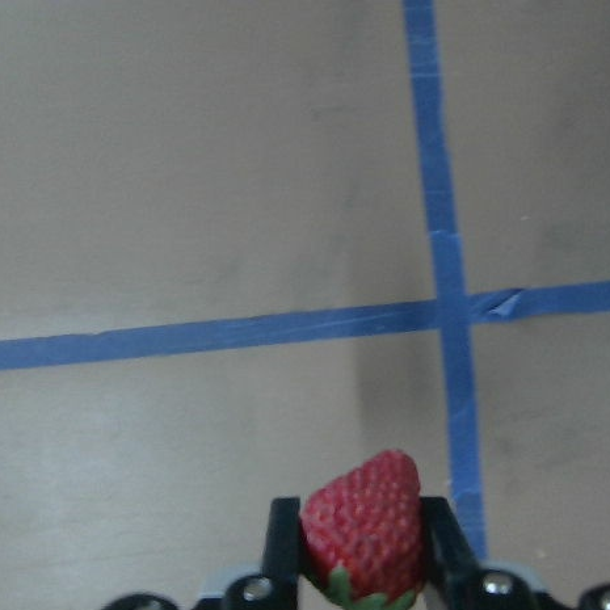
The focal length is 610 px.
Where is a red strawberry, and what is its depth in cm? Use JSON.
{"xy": [361, 521], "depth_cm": 13.7}
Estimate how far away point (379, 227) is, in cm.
19.9
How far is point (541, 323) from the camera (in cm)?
20.1
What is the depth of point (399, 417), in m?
0.204
